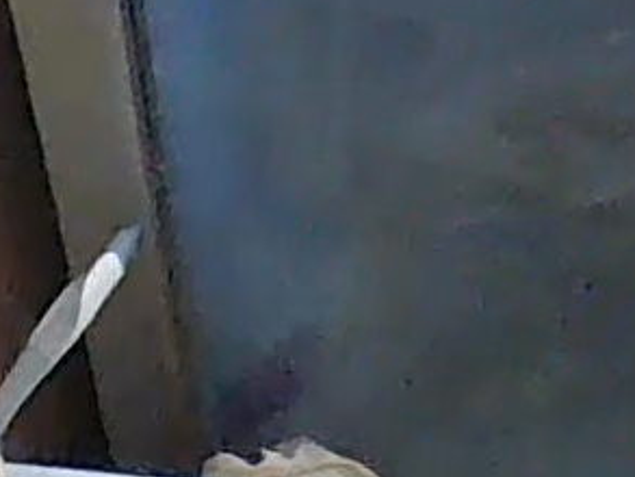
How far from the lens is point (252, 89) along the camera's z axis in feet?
2.647

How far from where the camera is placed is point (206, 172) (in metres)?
0.831

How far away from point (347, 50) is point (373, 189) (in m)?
0.096

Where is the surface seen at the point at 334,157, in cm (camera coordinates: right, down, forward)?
(1.1, -5.2, 83.5)

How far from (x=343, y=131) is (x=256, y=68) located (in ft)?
0.232

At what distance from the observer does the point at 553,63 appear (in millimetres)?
792

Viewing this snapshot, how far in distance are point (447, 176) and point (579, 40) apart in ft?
0.401

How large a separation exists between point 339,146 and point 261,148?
0.049 metres

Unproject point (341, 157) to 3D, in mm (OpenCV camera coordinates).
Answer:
(15, -52, 836)

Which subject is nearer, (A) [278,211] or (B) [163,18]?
(B) [163,18]

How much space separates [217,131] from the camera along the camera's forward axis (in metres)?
0.820

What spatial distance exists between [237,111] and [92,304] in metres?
0.311

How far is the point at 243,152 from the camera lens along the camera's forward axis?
827 mm

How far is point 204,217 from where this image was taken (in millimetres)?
849

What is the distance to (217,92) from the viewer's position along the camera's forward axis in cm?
80.4

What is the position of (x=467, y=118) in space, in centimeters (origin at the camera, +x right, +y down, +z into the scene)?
(9.3, -7.5, 81.9)

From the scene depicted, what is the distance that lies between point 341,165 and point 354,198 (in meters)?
0.026

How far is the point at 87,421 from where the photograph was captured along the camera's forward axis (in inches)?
32.87

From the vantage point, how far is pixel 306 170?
840 millimetres

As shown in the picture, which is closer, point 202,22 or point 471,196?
point 202,22

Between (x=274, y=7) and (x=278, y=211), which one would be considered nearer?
(x=274, y=7)
